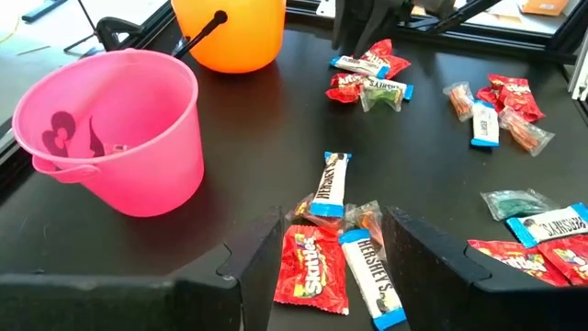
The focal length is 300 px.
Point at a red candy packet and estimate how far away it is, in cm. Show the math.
Position in the image: (310, 279)
Edges: (311, 305), (323, 230)
Apparent size = √((323 − 311)² + (305 − 230)²) = 76 px
Actual size ≈ 7.5 cm
Depth = focal length × actual size / apparent size = 300 × 7.5 / 76 = 29.6 cm
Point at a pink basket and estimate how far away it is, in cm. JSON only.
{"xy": [107, 128], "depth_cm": 33.1}
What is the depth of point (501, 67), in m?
0.515
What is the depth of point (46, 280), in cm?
3.6
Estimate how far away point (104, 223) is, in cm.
30.9
